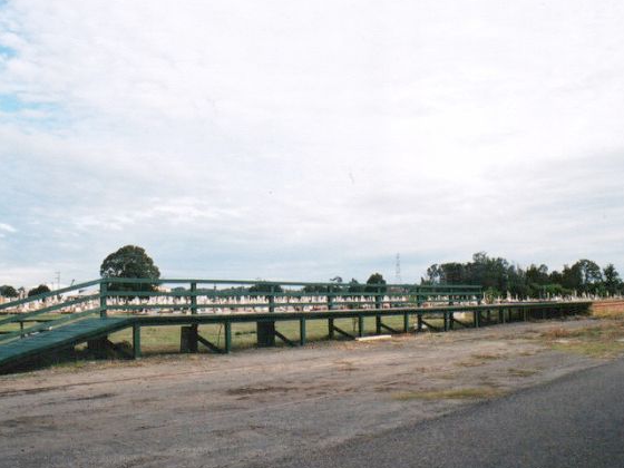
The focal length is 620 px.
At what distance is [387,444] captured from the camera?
6279 mm

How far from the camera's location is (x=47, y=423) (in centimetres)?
732

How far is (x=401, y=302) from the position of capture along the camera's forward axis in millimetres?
25242

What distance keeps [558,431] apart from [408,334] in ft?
58.6

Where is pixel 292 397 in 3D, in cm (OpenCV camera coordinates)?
(-30, 246, 935)

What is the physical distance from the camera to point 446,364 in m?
13.6

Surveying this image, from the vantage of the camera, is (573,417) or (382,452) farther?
(573,417)

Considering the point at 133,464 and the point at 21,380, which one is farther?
the point at 21,380

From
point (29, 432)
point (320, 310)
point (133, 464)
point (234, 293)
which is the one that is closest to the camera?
point (133, 464)

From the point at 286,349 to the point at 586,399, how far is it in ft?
33.9

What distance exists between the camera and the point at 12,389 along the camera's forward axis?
33.2 ft

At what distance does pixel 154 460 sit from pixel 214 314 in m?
10.8

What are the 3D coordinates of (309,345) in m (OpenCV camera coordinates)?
(-0.09, 3.46, 19.18)

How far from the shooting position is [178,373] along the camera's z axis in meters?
12.4

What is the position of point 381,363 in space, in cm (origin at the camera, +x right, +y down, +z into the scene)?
(155, 291, 1401)

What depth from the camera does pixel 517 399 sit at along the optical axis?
8.92 metres

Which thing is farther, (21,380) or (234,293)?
(234,293)

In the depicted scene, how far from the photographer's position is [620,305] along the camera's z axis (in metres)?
51.4

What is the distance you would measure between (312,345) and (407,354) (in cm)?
388

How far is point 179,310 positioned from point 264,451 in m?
10.9

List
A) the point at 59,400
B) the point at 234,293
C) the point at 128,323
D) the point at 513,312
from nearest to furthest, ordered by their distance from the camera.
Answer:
the point at 59,400 < the point at 128,323 < the point at 234,293 < the point at 513,312

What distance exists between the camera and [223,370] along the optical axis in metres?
12.9

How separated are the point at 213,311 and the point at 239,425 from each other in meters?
10.0
